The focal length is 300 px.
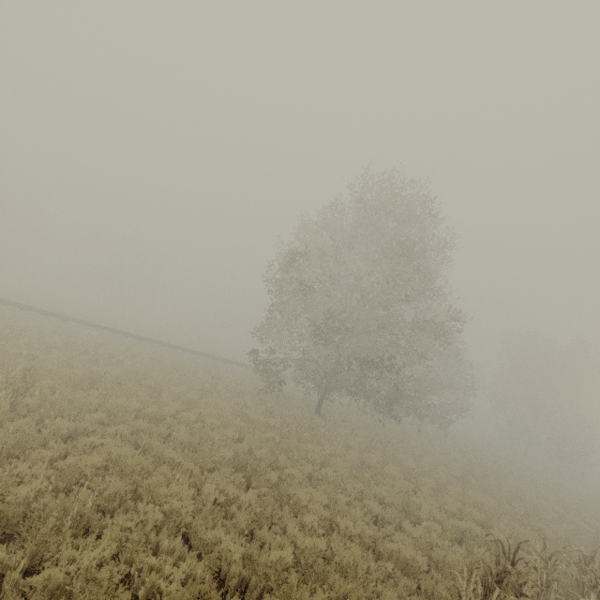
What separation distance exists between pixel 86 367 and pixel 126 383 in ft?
6.93

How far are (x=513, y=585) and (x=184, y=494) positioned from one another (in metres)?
6.63

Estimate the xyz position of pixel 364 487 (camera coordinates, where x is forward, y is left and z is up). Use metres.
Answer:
(10.04, -2.15, -6.29)

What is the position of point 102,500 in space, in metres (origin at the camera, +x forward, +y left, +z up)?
(6.01, 3.95, -4.01)

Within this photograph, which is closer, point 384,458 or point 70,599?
point 70,599

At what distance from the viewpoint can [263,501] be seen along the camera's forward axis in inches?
310

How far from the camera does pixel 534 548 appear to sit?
415 inches

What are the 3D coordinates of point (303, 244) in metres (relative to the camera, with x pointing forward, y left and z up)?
(24.62, -0.27, 4.58)

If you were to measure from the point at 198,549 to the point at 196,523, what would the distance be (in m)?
0.44

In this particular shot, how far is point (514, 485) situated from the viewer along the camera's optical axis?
66.7ft

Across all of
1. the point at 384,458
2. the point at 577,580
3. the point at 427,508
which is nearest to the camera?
the point at 577,580

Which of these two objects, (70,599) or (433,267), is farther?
(433,267)

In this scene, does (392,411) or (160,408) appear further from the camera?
(392,411)

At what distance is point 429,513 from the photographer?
430 inches

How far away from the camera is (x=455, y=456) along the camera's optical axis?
24.2 m

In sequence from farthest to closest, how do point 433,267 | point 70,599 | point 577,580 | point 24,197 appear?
point 24,197
point 433,267
point 577,580
point 70,599

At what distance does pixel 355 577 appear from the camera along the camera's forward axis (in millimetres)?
6102

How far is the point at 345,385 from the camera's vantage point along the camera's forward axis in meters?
21.8

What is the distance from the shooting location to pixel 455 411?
105ft
